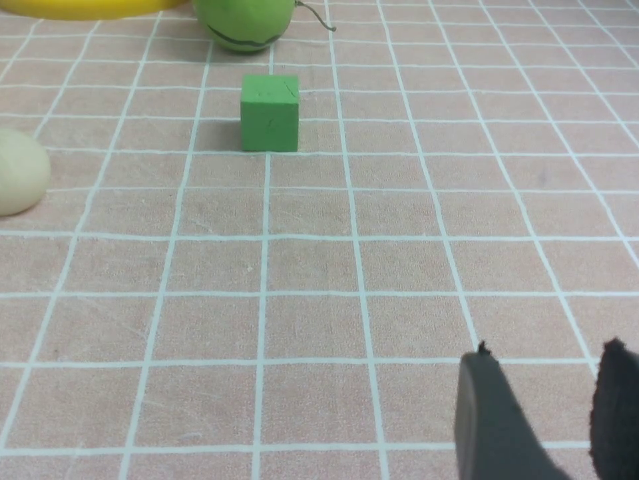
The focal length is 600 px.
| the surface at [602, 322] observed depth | 0.282 m. |
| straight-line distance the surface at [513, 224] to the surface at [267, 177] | 0.140 m. |
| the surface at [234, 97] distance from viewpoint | 0.417 m. |
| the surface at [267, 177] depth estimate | 0.353 m. |
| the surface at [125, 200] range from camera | 0.334 m. |
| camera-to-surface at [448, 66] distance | 0.460 m. |
